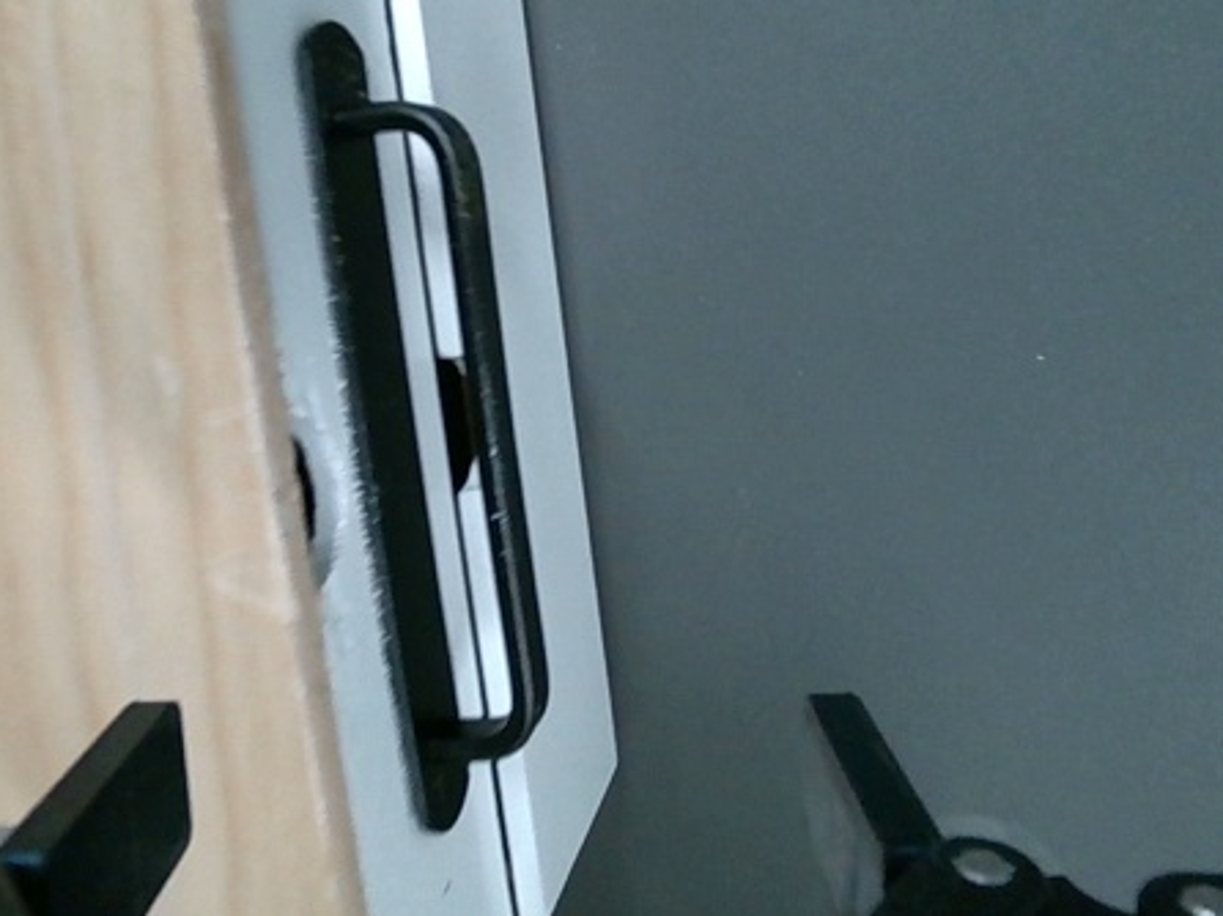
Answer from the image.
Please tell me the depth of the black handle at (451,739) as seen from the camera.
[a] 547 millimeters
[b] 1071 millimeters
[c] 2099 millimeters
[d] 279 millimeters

[d]

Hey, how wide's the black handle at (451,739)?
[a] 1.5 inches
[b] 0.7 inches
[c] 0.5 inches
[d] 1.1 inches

[a]

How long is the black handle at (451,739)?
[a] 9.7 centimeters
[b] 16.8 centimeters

[b]

